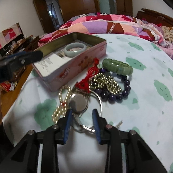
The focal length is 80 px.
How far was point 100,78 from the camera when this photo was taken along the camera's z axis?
154 mm

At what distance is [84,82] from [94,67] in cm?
4.8

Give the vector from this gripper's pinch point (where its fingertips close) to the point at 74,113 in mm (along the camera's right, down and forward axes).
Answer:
(-12, 3, 5)

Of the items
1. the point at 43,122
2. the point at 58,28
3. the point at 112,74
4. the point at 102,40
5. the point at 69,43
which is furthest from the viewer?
the point at 58,28

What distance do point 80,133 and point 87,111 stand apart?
4.1 centimetres

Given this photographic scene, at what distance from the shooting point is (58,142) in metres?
0.058

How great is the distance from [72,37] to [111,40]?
0.155 meters

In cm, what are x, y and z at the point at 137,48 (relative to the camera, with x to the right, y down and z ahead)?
(19.5, -14.6, 24.0)

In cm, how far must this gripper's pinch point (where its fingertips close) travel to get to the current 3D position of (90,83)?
5.8

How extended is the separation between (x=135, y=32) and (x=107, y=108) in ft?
3.144

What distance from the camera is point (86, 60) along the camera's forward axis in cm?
18.3

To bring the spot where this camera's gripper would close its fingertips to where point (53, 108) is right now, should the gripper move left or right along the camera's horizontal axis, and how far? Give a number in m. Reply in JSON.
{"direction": "left", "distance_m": 0.054}

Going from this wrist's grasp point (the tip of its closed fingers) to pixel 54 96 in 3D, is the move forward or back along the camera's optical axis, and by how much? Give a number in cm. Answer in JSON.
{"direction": "forward", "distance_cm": 3.3}

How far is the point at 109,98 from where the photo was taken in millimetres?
139

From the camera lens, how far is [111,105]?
13.7 cm

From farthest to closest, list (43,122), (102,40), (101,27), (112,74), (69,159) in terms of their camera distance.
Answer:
(101,27) > (102,40) > (112,74) > (43,122) > (69,159)

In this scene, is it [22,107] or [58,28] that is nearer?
[22,107]

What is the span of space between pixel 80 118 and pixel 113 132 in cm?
7.4

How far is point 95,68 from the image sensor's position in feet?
0.568

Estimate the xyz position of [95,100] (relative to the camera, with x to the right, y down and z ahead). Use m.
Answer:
(0.016, 0.026, 0.147)

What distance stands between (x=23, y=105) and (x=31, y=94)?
33mm

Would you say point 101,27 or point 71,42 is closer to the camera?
point 71,42

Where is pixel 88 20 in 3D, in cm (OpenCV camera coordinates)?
(4.2, -78.7, 74.3)

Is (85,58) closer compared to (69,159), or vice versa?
(69,159)

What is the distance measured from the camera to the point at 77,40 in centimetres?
28.9

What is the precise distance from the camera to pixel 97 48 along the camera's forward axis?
19.0cm

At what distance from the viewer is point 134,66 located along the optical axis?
0.188 meters
